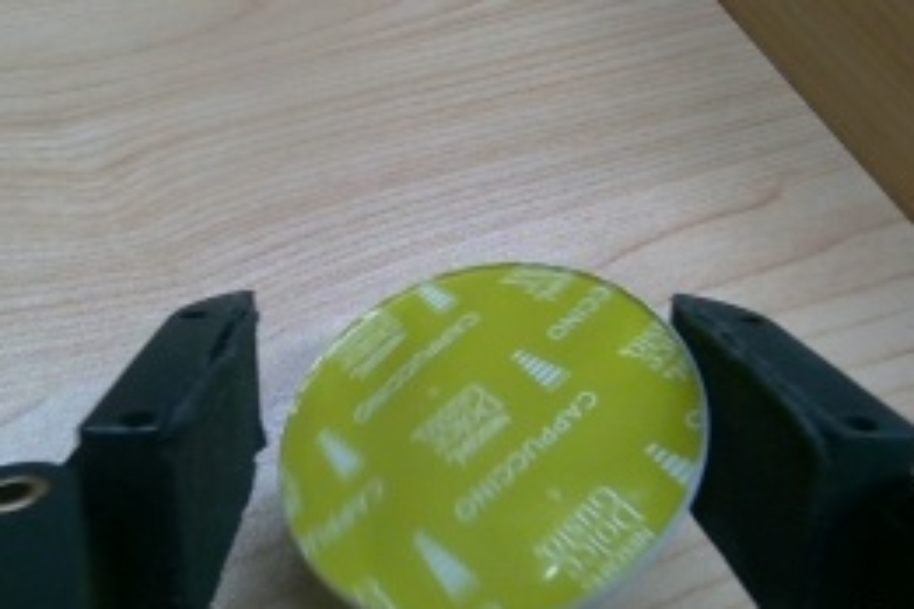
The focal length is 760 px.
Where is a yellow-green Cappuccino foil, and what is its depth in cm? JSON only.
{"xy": [495, 442], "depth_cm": 8.0}
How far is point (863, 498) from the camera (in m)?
0.064
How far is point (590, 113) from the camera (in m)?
0.178
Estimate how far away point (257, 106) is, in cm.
16.7
